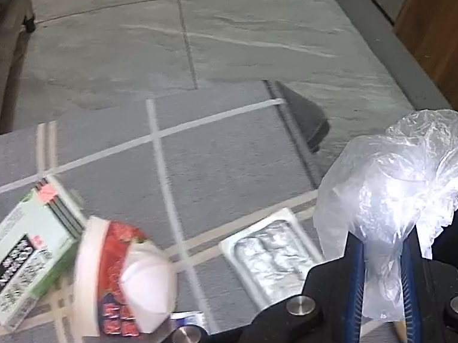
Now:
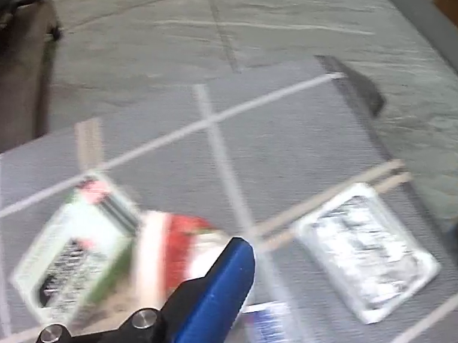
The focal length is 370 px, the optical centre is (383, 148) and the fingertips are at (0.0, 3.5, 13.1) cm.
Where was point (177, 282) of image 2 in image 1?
[112, 285]
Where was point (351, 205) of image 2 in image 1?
[275, 228]
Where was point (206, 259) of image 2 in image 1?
[138, 267]
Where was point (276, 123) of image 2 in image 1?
[217, 143]
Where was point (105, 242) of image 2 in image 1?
[51, 241]
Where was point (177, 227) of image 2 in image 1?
[115, 234]
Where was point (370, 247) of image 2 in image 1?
[287, 270]
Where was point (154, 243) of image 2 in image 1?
[94, 247]
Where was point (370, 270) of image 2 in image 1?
[285, 291]
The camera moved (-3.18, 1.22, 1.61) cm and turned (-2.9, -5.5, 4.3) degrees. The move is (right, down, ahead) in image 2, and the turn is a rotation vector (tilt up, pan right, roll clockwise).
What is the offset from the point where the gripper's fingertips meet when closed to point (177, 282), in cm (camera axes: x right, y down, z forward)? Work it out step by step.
Match in image 1: (112, 285)
Lens distortion: too large to triangulate
Depth ≈ 20.3 cm
Right of the camera ≈ -13.5 cm
Down from the camera ≈ 8.8 cm
From the fingertips = (right, down, depth) − fingertips = (-13.5, 8.8, 20.3) − (0.0, 3.5, 13.1) = (-13.5, 5.3, 7.2) cm
Between the fingers? no
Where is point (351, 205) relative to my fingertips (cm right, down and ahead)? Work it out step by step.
Match in image 1: (275, 228)
Lens distortion: too large to triangulate
Depth ≈ 28.9 cm
Right of the camera = (x − centre x) × depth / focal length = (351 − 383) × 28.9 / 370 = -2.5 cm
Down from the camera = (y − centre y) × depth / focal length = (205 − 148) × 28.9 / 370 = 4.5 cm
From the fingertips = (right, down, depth) − fingertips = (-2.5, 4.5, 28.9) − (0.0, 3.5, 13.1) = (-2.5, 1.0, 15.8) cm
Between the fingers? no
